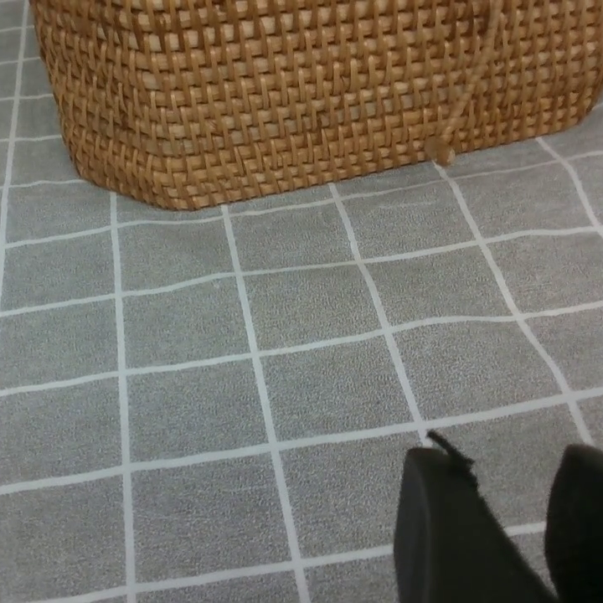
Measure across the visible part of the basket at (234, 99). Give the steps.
Real size ≈ 23.8 cm
Opposite edges: (56, 104), (593, 104)
Size in the image = 593 − 56 = 537 px
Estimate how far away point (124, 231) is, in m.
0.32
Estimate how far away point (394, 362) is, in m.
0.26
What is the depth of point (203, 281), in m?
0.30
